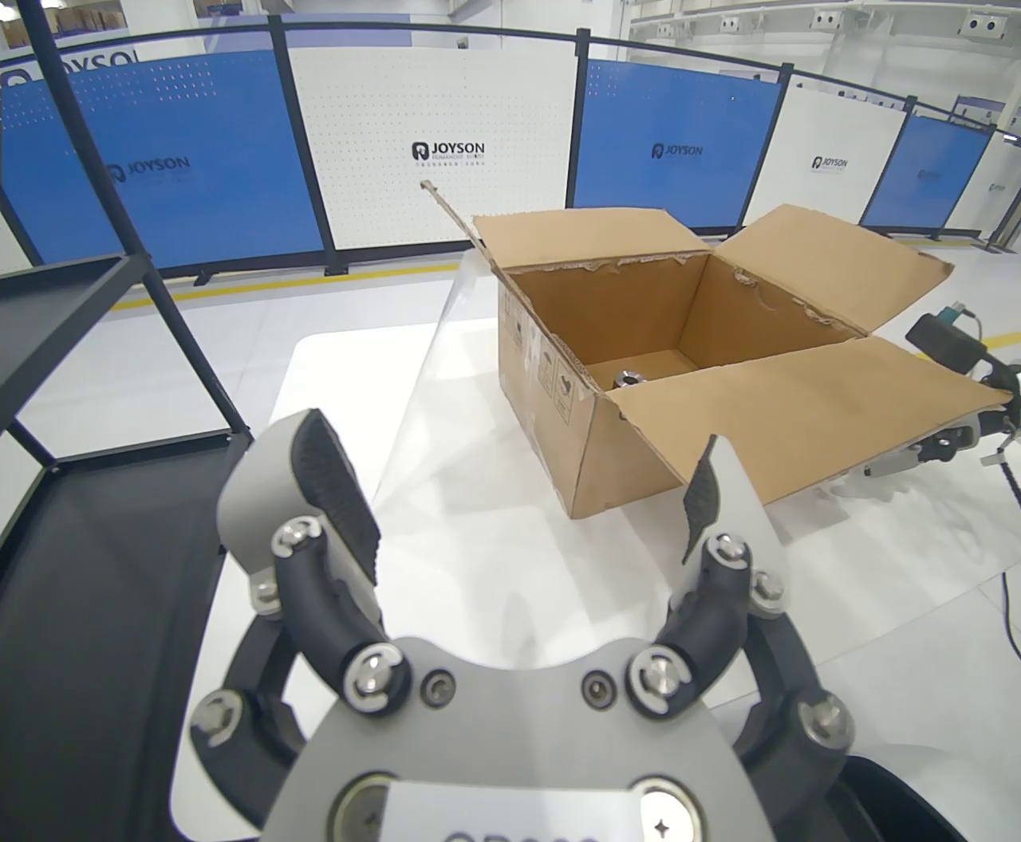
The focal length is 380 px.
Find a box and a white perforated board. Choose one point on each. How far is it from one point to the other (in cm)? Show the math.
Box: pixel (750, 340), depth ≈ 47.8 cm
White perforated board: pixel (370, 104), depth ≈ 185.1 cm
Difference across the image ≈ 183.8 cm
Depth difference = 185.1 - 47.8 = 137.3 cm
Distance = √(difference across the image² + depth difference²) = √(183.8² + 137.3²) = 229.4 cm
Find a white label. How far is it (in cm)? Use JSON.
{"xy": [419, 811], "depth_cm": 4.8}
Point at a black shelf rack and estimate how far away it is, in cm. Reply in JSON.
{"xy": [112, 553], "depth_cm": 54.2}
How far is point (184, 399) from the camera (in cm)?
143.4
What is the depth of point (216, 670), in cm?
26.9
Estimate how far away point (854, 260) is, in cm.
39.8
